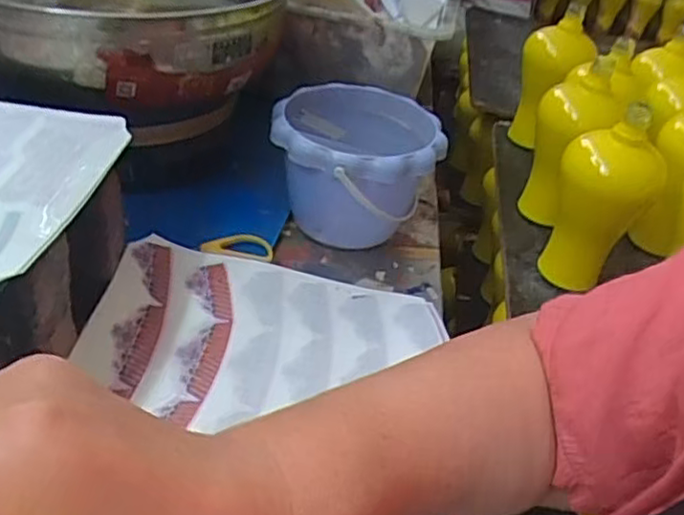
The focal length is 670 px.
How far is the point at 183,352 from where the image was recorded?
506 mm

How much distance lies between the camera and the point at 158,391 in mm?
470

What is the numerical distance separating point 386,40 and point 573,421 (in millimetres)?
608

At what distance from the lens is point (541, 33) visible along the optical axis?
103.0cm

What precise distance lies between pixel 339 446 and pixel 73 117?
13.96 inches

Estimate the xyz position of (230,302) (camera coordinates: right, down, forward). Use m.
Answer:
(-0.093, 0.037, 0.553)

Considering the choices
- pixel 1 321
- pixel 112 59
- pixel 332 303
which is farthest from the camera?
pixel 332 303

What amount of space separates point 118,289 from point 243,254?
12.0 centimetres

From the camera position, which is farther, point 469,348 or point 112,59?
point 112,59

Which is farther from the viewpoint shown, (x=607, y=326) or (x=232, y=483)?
(x=607, y=326)

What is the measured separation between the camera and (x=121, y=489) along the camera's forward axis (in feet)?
0.54

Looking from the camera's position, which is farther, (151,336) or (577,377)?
(151,336)

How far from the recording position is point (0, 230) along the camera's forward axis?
0.38 meters

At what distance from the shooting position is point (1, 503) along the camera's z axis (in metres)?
0.15

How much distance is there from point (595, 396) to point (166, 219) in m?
0.43

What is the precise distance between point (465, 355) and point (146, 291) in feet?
0.98

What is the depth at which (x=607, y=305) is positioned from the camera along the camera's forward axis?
309 millimetres

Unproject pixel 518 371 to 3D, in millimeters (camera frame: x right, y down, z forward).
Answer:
(83, 54, 316)

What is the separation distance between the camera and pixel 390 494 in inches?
9.54

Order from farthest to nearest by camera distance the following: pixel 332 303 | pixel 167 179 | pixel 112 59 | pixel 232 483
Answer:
pixel 167 179 > pixel 332 303 > pixel 112 59 > pixel 232 483

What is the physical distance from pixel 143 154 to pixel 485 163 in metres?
0.81

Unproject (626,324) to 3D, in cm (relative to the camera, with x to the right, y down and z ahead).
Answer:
(12.3, 2.9, 28.9)

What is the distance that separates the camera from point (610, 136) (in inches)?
27.58
